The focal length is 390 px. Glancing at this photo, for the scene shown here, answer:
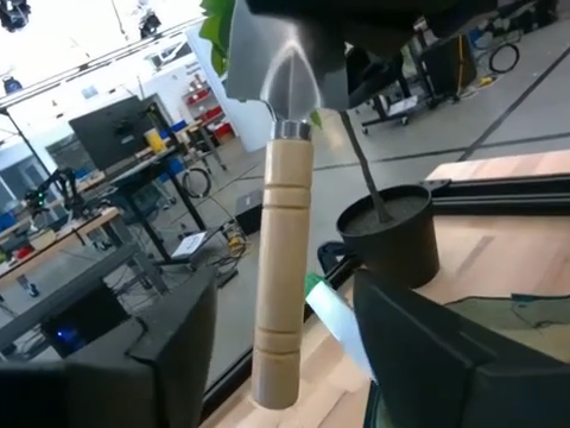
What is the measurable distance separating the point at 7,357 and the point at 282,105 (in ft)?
9.644

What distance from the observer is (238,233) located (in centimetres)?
335.4

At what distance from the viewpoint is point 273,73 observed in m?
0.135

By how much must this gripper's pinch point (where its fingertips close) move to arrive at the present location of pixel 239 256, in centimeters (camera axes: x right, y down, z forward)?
(-36.8, 31.3, 291.4)

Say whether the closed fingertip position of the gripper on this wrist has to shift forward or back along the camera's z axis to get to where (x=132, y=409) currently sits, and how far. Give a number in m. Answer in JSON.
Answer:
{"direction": "back", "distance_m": 0.063}

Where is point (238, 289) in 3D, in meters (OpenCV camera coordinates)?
(-0.318, 0.503, 2.545)

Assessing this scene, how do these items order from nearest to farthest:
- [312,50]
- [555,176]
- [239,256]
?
[312,50] < [555,176] < [239,256]

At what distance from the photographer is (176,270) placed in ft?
10.174

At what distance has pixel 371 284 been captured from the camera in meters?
0.096

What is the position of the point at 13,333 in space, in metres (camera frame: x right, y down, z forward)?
(-1.633, 0.719, 2.154)

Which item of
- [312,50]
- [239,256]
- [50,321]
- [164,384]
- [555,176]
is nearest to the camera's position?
[164,384]

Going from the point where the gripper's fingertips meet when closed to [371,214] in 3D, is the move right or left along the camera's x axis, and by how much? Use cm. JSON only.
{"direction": "right", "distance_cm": 10.6}

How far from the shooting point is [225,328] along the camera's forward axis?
7.166 feet

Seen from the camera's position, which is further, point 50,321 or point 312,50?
point 50,321

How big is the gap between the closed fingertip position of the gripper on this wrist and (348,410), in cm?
31.9

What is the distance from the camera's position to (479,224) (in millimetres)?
549

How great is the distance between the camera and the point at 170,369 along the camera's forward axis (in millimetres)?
62

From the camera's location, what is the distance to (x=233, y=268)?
111.21 inches

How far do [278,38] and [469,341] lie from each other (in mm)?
112

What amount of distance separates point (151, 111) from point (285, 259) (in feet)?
10.352

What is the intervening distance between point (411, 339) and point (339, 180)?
3561 millimetres

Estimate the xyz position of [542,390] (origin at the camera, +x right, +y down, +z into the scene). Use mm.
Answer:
(31, 22, 49)

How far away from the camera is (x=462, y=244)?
1.722 feet

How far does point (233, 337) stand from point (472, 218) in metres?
1.739

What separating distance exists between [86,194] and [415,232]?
2996 mm

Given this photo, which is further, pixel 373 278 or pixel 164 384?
pixel 373 278

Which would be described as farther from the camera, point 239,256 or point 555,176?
point 239,256
